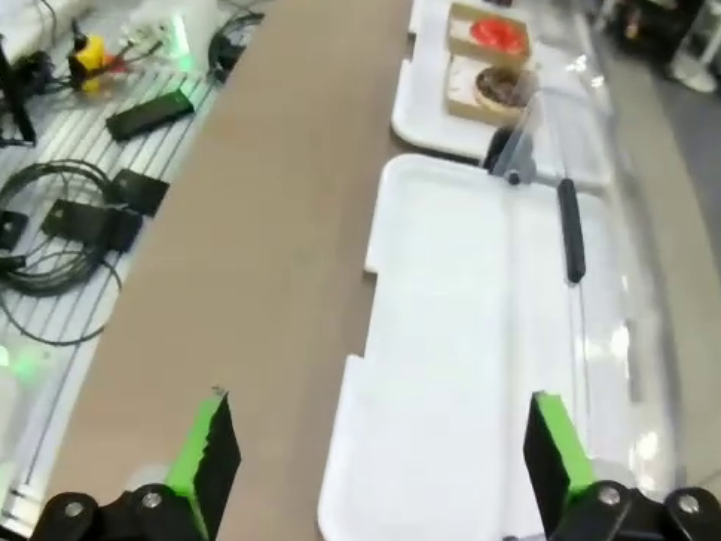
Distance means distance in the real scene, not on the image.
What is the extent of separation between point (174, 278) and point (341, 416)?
0.224 meters

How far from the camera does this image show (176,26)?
35.35 inches

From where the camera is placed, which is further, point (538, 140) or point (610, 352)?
point (538, 140)

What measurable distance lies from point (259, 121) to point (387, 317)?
327mm

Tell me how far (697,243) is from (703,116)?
44.84 inches

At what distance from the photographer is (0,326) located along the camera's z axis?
24.03 inches

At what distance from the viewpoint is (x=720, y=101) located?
8.901 ft

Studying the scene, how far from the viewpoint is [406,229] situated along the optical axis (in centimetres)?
59.7

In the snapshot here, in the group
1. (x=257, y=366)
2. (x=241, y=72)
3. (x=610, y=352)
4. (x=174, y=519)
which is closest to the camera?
(x=174, y=519)

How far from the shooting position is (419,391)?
0.488m

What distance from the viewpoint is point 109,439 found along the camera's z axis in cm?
42.7

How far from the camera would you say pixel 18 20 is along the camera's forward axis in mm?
911

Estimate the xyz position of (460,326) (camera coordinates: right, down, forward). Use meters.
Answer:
(0.100, 0.056, 0.535)

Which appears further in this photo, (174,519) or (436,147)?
(436,147)

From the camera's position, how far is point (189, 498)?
0.093 meters

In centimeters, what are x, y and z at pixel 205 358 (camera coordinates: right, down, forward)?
(-14.4, 8.3, 48.7)

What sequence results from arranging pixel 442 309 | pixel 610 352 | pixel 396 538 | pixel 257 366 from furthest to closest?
pixel 442 309
pixel 257 366
pixel 396 538
pixel 610 352

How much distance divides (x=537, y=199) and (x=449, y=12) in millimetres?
446

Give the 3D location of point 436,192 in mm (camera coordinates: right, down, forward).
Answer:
(90, -92, 631)

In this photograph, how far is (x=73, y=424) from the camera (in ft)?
1.407

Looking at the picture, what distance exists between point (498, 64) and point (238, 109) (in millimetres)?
420

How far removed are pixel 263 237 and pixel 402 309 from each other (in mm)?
169

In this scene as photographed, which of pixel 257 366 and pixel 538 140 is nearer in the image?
pixel 257 366
